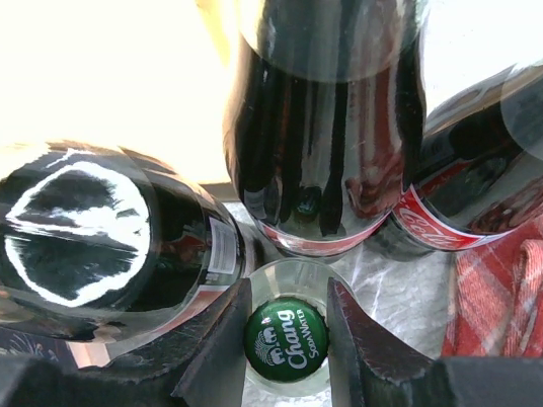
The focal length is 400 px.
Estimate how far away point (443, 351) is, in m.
0.268
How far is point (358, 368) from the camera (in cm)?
7.7
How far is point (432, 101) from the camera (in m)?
0.308
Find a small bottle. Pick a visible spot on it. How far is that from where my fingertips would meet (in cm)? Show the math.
Where the fingertips would meet: pixel (288, 290), depth ≈ 14.9 cm
Small bottle: pixel (287, 333), depth ≈ 12.6 cm
Forward = object depth − fingertip depth = 12.6 − 14.9 = -2.3 cm
Right of the fingertips ≈ 0.0 cm
Down from the fingertips ≈ 1.1 cm
Distance = √(forward² + right² + down²) = √((-2.3)² + 0.0² + 1.1²) = 2.5 cm
